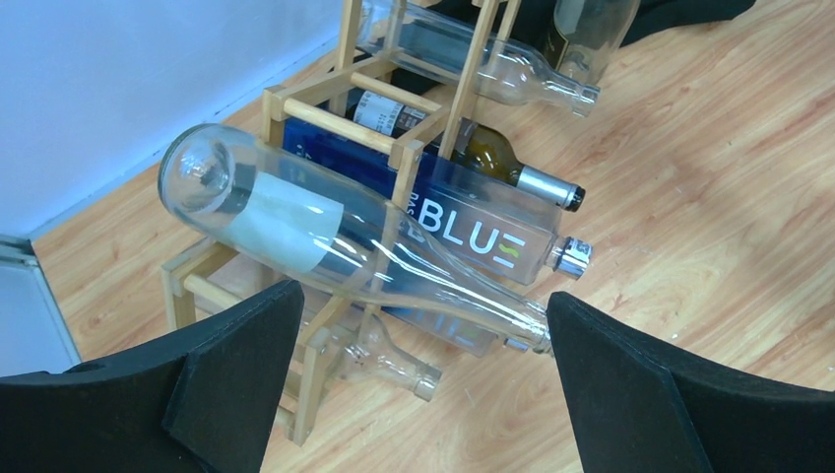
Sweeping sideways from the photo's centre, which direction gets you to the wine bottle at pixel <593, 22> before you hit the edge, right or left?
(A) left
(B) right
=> B
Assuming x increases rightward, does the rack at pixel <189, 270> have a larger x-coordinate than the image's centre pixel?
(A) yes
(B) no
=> B
